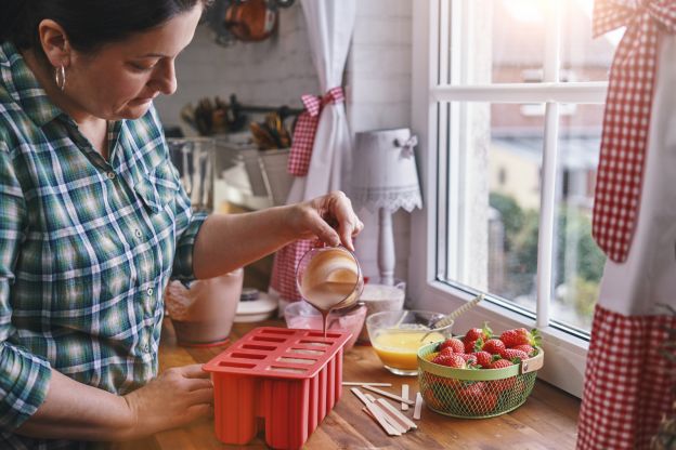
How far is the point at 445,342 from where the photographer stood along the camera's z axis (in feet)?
4.57

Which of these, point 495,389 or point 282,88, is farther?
point 282,88

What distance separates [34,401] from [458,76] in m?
1.16

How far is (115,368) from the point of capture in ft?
4.18

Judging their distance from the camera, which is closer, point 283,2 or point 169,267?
point 169,267

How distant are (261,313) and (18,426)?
2.91 ft

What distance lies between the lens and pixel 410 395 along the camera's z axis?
1433 millimetres

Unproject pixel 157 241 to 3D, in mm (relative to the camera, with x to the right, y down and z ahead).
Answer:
(-300, 28, 1328)

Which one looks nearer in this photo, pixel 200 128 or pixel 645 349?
pixel 645 349

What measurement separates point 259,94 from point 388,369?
4.69 feet

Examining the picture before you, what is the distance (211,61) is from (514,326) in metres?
2.04

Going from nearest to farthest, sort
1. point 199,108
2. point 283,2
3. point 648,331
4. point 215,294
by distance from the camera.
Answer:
1. point 648,331
2. point 215,294
3. point 283,2
4. point 199,108

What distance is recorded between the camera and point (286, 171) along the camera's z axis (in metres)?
2.11

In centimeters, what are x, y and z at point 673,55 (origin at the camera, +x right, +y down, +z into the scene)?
(38, -19, 90)

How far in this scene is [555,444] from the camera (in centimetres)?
124

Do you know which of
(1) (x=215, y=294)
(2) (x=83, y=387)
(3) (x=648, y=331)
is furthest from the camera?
(1) (x=215, y=294)

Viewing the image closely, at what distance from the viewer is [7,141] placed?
110 cm

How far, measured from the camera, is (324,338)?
137cm

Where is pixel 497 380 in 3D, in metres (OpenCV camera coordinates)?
(0.26, 0.25, 1.30)

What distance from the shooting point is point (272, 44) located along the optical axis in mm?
2561

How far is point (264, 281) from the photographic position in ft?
7.90

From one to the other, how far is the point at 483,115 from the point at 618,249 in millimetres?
1105

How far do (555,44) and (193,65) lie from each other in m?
2.08
